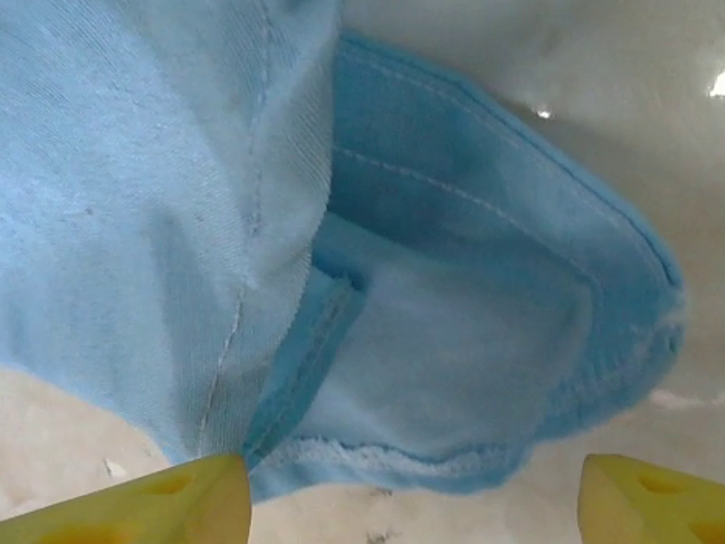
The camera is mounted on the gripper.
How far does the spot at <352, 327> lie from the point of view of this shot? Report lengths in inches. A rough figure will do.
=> Maybe 5 in.
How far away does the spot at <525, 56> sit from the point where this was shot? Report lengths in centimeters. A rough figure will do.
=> Approximately 12 cm.
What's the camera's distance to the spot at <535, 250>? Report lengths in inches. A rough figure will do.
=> The camera is 5 in from the spot at <535, 250>.
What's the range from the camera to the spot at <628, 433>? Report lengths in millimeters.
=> The spot at <628, 433> sits about 127 mm away.
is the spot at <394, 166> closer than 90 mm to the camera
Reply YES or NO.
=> NO
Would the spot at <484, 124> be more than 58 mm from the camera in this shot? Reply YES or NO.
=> YES
